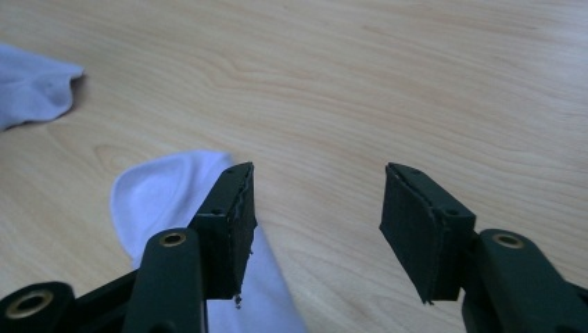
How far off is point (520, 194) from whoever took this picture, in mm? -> 174
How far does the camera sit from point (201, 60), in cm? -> 27.2
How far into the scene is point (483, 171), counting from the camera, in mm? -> 185
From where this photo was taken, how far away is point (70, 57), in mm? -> 290
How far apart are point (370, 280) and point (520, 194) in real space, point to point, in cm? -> 10.4
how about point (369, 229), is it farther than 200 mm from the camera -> Nope.
